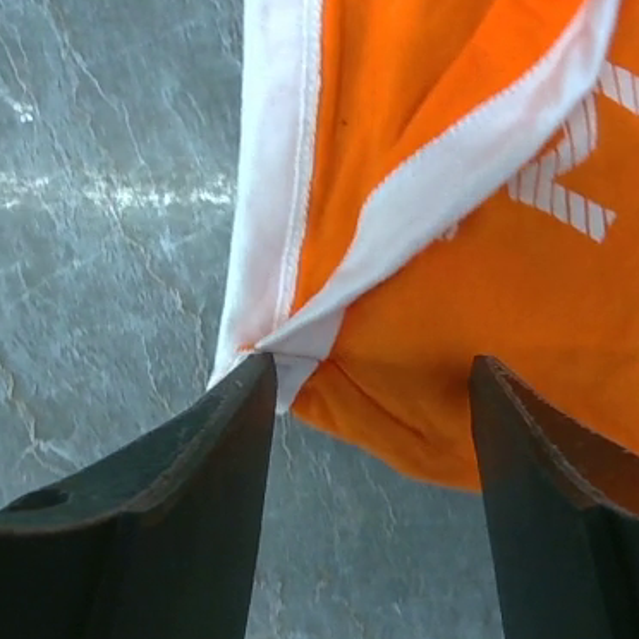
end effector to the fabric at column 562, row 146 axial:
0.031m
sideways alignment to the fabric:
right by 0.040m
